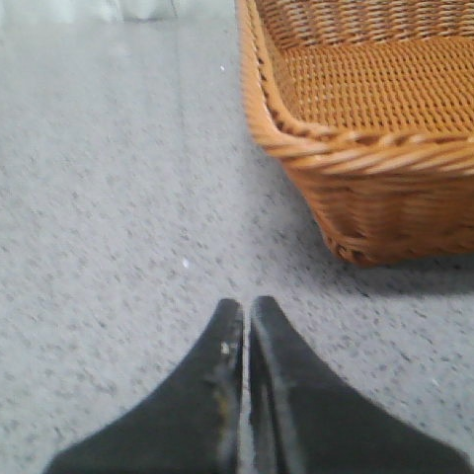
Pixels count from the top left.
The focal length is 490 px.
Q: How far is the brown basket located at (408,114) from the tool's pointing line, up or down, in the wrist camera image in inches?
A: 1.0 inches up
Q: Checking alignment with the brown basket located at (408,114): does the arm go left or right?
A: right
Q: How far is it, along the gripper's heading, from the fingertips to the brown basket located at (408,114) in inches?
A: ~8.2 inches
